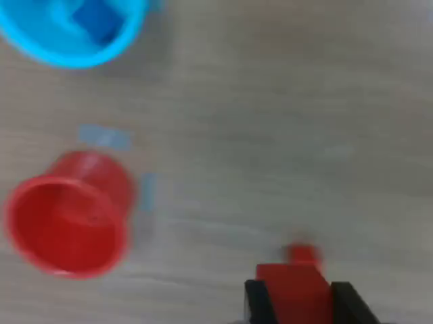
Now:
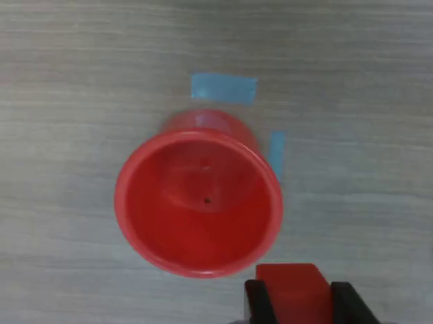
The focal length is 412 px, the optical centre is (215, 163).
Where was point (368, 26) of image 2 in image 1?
[211, 106]
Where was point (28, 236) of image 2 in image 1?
out of view
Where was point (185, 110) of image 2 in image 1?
[76, 150]
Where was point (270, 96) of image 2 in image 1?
[142, 147]
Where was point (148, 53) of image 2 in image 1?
[47, 106]
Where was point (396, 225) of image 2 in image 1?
[239, 248]
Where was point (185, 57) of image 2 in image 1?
[76, 112]
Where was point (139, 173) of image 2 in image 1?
[25, 201]
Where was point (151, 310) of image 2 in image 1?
[49, 299]
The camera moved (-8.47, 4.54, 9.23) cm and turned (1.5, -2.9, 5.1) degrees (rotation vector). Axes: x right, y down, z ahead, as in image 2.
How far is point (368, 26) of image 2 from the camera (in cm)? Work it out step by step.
Same point in image 1: (211, 106)
Lens distortion: small
With the camera's turn undone = (211, 106) rotated by (-1.5, 2.9, -5.1) degrees = (227, 117)
Shift in x = 227 − 368 = -141 px
Pixels from centre = 227 − 215 = 12 px
Depth = (focal length × move right − pixels from centre × move ahead) / shift = (412 × (-8.47) − 12 × 9.23) / (-141) = (-3489.64 − 110.76) / (-141) = -3600.4 / (-141) = 25.5 cm
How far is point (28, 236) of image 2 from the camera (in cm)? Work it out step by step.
Same point in image 1: out of view, so can't triangulate
Depth ≈ 33.3 cm
